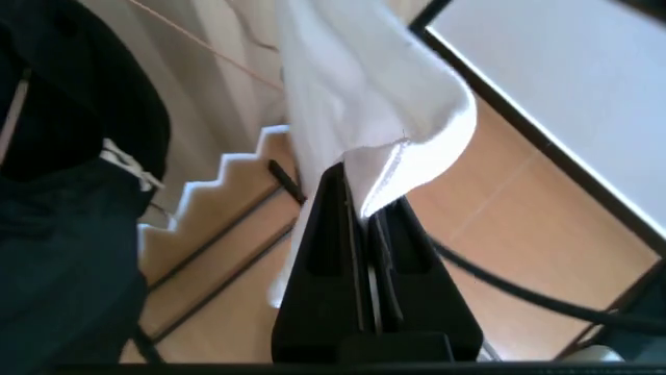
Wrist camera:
the surface at (482, 128) to the surface at (221, 240) straight line (meters): 1.27
distance between the surface at (429, 192) and the surface at (231, 183) (meters): 0.84
sensor-to-surface at (231, 183) distance (meters): 1.45
point-to-point distance the surface at (511, 48)–the surface at (475, 66) (meters): 0.21
the surface at (482, 128) depth estimate (meters): 1.59
the surface at (221, 240) range from camera (meters): 1.36
the surface at (559, 177) z-depth (meters): 1.50
